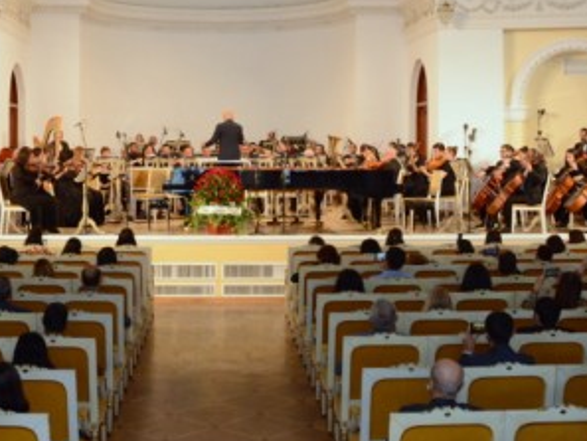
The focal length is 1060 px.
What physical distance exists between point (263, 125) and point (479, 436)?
774 inches

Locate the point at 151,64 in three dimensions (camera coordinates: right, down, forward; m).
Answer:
(-3.14, -3.45, 23.12)

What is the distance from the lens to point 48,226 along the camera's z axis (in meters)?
15.7

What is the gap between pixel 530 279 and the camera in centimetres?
871

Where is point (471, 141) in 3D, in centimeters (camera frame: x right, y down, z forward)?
(315, -141, 1903)

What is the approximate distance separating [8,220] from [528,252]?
324 inches

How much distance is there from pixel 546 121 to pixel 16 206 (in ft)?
32.8

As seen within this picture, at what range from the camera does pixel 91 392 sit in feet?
18.9

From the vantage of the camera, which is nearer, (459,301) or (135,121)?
(459,301)

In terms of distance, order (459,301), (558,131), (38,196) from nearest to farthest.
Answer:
(459,301) < (38,196) < (558,131)

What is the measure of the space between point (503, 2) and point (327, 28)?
192 inches

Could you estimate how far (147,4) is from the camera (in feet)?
75.0

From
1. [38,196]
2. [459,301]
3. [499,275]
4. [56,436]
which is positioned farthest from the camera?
[38,196]

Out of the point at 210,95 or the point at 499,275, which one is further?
the point at 210,95

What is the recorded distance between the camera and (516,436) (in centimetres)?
419

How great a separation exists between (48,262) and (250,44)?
1554 cm

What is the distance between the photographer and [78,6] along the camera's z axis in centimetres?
2116

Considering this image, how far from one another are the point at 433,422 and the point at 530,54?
16.2 meters

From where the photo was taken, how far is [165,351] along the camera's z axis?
9.65m

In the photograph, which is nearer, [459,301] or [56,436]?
[56,436]

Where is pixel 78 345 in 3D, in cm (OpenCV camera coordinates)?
(-117, 68, 572)

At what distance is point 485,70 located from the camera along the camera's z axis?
19.2m

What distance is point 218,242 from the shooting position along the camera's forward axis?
42.7 feet
